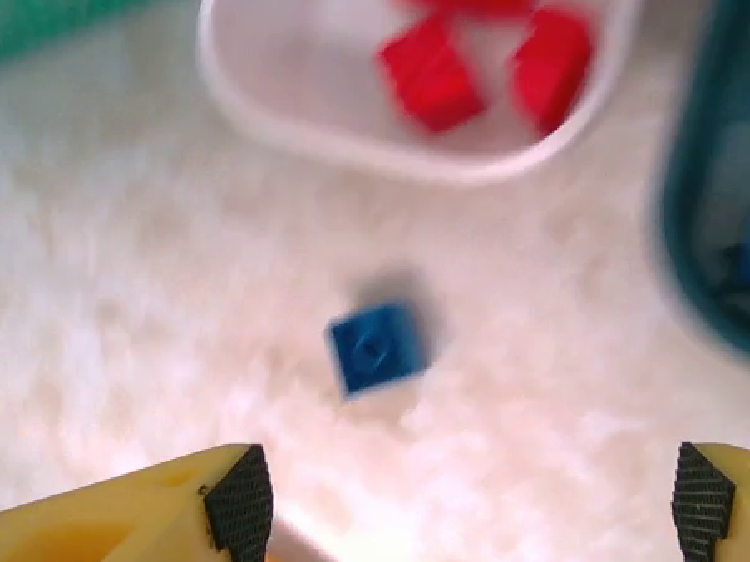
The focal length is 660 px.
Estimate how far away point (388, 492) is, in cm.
28.0
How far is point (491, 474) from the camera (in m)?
0.270
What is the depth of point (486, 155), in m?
0.284
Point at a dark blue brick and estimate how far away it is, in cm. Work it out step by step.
Location: (376, 346)
Edges: (366, 310), (389, 381)
Span in pixels = sqrt((389 - 366)**2 + (381 - 310)**2) = 75 px
Real span ~ 3.0 cm
Depth = focal length * real span / span in pixels = 660 * 3.0 / 75 = 26.4 cm
